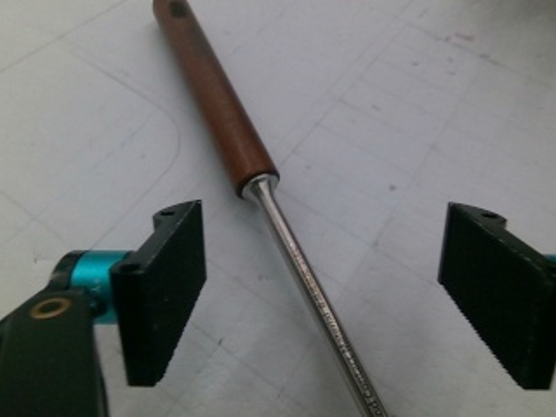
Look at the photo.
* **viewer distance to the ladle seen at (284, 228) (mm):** 127
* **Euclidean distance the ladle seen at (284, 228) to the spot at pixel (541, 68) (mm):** 179
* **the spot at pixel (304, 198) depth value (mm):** 148
